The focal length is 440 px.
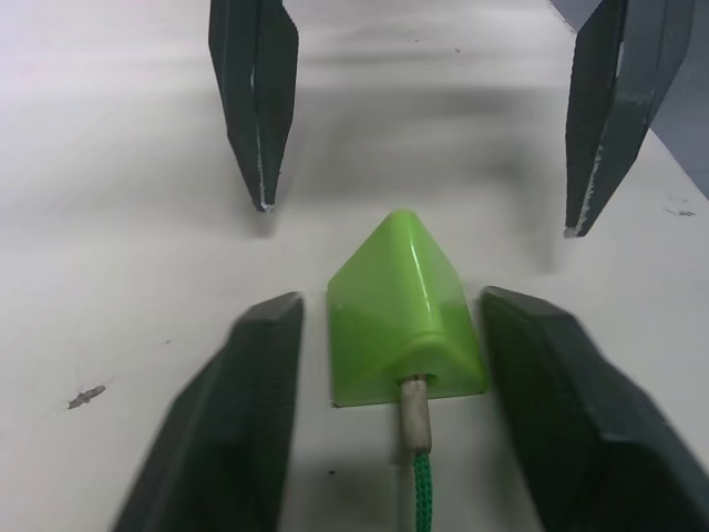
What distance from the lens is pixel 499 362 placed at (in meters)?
0.089

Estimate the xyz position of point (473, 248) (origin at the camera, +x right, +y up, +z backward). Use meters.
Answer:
(0.030, 0.004, -0.112)

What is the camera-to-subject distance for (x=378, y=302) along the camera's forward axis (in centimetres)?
8.6

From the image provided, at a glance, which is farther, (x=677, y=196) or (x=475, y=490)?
(x=677, y=196)

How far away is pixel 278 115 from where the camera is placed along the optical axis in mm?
107

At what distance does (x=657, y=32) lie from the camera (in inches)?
3.31

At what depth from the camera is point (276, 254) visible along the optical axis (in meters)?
0.112

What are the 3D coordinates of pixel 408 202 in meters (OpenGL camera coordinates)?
(0.015, 0.017, -0.121)

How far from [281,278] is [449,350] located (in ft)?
0.158

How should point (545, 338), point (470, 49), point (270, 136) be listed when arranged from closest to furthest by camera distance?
point (545, 338)
point (270, 136)
point (470, 49)

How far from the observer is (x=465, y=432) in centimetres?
8.6

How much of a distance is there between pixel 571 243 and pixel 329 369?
2.75 inches

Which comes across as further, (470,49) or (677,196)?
(470,49)

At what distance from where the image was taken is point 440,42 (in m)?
0.172

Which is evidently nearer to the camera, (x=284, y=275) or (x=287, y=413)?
(x=287, y=413)

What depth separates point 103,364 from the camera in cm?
9.5

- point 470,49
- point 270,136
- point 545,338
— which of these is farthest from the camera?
point 470,49

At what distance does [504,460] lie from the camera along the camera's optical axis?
0.082 meters

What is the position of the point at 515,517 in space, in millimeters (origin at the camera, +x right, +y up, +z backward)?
(29, -46, -78)

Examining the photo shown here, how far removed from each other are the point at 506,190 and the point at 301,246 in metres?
0.059

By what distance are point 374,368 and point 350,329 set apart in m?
0.013

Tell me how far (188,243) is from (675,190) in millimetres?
135

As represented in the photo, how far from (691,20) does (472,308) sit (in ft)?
0.238
